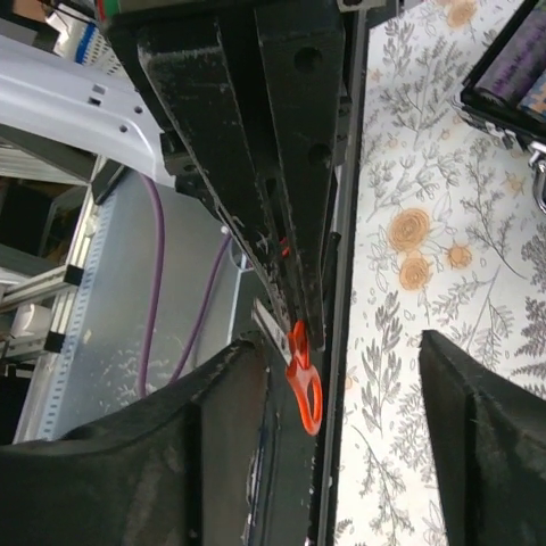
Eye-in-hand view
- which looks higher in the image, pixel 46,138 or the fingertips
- pixel 46,138
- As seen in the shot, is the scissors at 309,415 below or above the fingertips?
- below
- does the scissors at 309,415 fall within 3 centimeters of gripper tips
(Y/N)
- N
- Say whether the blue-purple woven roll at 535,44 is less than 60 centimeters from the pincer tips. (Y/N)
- Y
